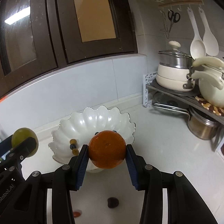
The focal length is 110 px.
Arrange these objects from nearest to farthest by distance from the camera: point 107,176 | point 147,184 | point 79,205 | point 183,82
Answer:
point 147,184
point 79,205
point 107,176
point 183,82

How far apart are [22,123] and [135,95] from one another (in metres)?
0.56

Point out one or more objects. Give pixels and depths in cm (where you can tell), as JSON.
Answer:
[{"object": "corner rack", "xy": [191, 98], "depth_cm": 29.6}, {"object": "cream kettle", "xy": [215, 91]}, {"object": "bowl", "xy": [88, 120], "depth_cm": 42.9}, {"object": "green fruit", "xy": [23, 138]}, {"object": "dark berry", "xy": [112, 202], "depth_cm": 17.2}]

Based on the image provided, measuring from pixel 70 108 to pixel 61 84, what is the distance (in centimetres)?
11.4

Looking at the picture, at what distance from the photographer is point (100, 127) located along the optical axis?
16.42 inches

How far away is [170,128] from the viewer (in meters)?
0.37

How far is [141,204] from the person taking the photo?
0.566 ft

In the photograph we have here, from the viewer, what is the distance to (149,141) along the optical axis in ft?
1.12

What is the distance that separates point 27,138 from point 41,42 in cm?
41.9

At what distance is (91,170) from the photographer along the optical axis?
0.686 ft

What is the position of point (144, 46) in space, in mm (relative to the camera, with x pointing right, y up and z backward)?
(163, 324, -436)

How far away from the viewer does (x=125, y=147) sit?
111 mm

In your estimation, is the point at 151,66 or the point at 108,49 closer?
the point at 108,49

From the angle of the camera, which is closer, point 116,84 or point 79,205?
point 79,205

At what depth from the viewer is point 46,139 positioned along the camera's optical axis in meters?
0.41

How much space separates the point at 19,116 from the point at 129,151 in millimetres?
469

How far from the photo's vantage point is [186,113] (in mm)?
335

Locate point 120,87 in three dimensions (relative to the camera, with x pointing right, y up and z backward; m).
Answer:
(0.040, 0.112, -0.478)
